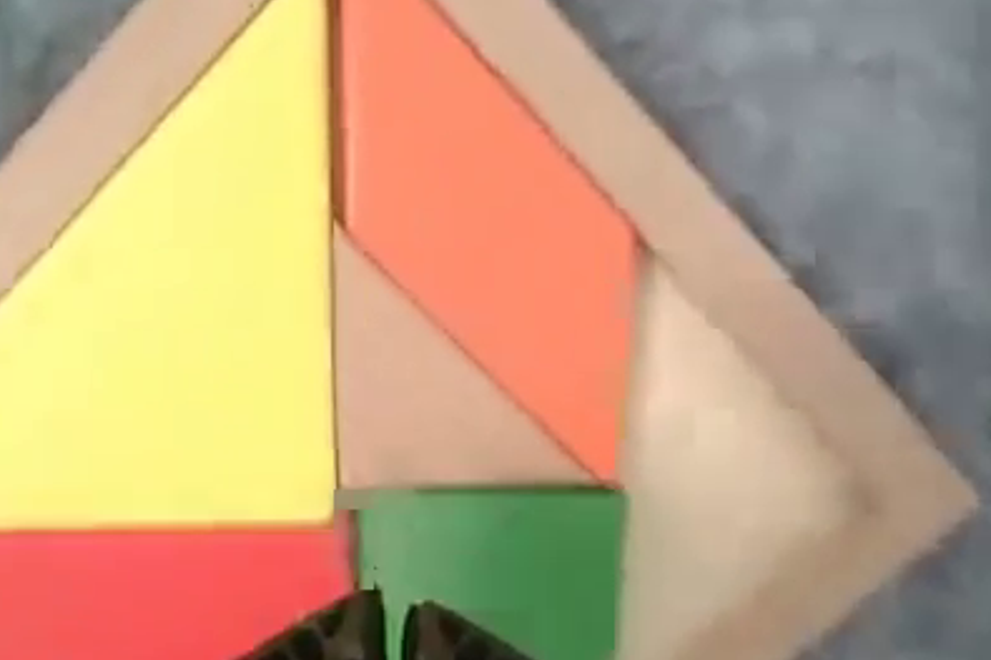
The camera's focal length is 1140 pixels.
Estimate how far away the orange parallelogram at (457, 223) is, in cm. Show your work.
Physical size ~ 2.7 cm
Opposite edges: (394, 281), (554, 135)
Apparent size = sqrt((554 - 394)**2 + (281 - 135)**2) = 217 px
Depth = focal length * physical size / apparent size = 1140 * 2.7 / 217 = 14.2 cm
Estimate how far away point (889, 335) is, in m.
0.168
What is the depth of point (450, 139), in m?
0.143
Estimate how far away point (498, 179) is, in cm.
14.5
